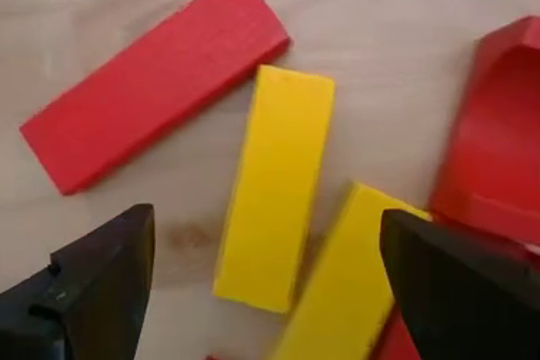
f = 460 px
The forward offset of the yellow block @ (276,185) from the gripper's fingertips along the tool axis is 3.6 cm.
